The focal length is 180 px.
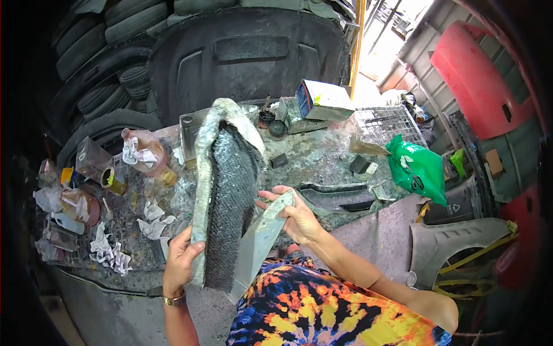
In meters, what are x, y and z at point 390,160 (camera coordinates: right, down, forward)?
(0.622, -0.092, 0.882)

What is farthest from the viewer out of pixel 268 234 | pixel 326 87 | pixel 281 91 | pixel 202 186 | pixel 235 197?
pixel 281 91

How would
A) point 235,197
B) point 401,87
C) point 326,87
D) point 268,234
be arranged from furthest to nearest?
point 401,87, point 326,87, point 268,234, point 235,197

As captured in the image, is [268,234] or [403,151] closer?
[268,234]

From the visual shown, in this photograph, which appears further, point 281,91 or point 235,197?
point 281,91

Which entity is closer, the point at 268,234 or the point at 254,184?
the point at 254,184

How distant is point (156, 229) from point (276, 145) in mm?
661

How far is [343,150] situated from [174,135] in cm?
86.7

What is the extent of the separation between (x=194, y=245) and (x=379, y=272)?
409 millimetres

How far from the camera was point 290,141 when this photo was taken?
0.842 m

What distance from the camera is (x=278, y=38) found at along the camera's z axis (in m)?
1.088

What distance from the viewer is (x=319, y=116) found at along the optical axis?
0.727 m

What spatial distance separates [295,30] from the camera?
105.9 centimetres

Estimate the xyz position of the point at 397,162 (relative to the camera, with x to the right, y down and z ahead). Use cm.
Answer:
(65.9, -8.0, 85.2)

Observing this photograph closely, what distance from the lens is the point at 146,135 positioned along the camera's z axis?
0.518 metres

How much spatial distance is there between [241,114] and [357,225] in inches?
62.41

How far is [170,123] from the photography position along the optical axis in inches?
51.22

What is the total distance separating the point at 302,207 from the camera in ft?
1.191

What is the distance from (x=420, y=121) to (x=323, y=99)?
77.45 inches

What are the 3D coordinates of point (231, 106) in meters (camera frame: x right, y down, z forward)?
(-0.097, -0.135, 0.310)

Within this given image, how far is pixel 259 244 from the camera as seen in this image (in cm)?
39.1

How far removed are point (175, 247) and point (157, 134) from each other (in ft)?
2.523

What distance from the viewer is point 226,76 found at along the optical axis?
128.0 cm
